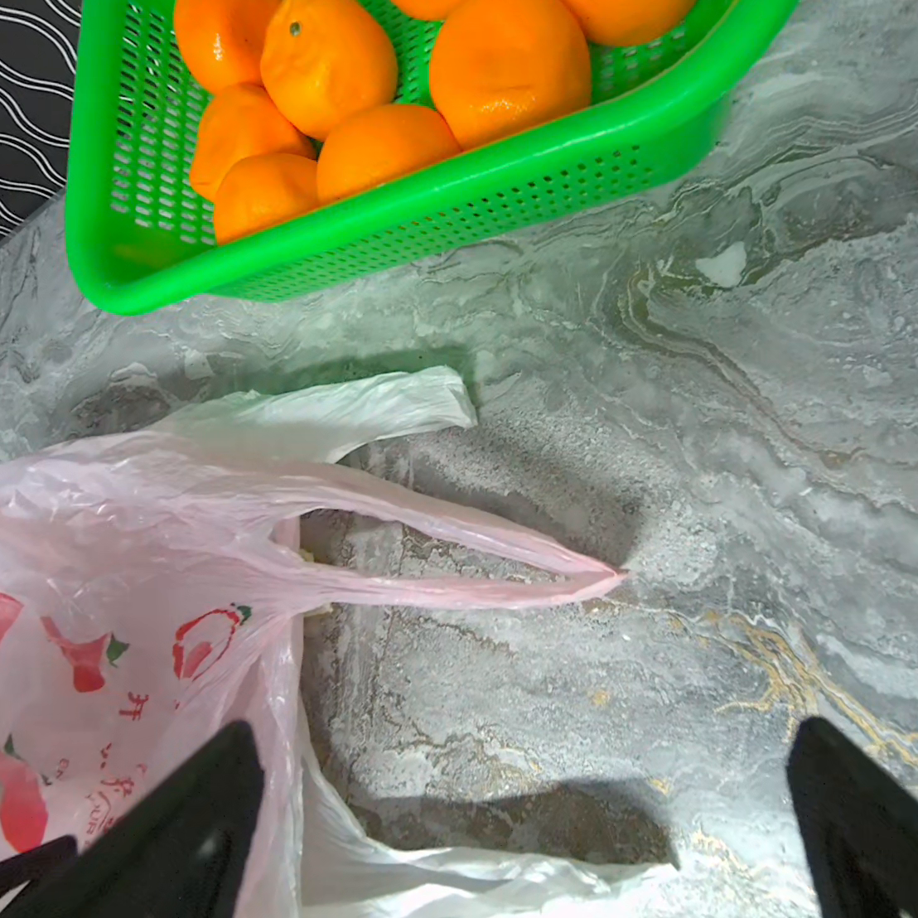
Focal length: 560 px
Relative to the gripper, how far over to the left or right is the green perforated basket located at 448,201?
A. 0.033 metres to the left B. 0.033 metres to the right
A. 0.033 metres to the left

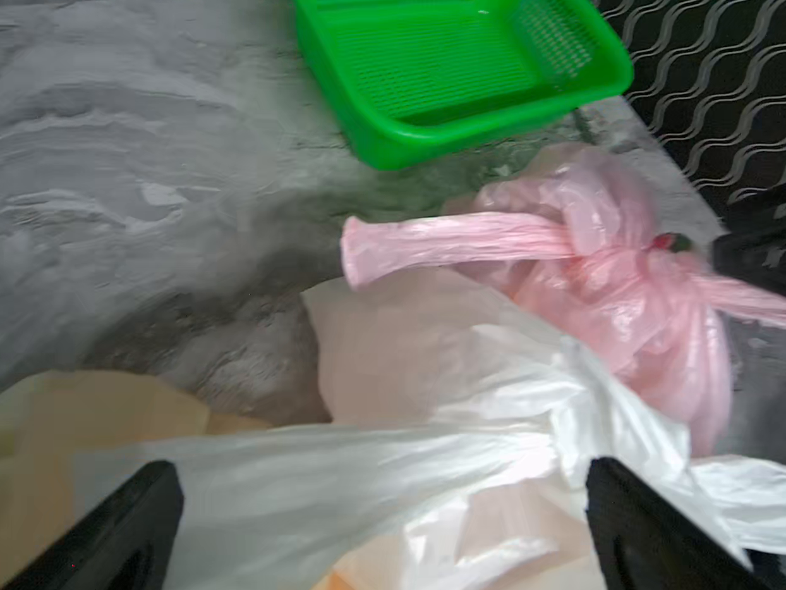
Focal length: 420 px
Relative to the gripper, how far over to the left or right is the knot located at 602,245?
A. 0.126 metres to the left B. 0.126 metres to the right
B. 0.126 metres to the right

